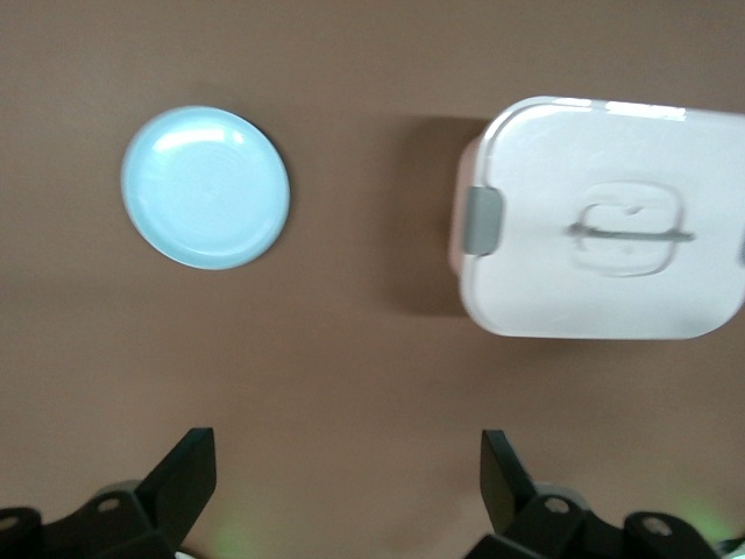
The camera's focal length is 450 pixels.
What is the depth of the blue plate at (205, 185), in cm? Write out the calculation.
True size ≈ 19.0 cm
Edges: (128, 149), (282, 226)
Size in the image = √((282 - 128)² + (226 - 149)²) = 172 px
Distance from the camera = focal length × true size / size in the image = 450 × 19.0 / 172 = 49.7 cm
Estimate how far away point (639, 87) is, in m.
0.575
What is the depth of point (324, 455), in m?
0.656
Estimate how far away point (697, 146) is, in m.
0.445
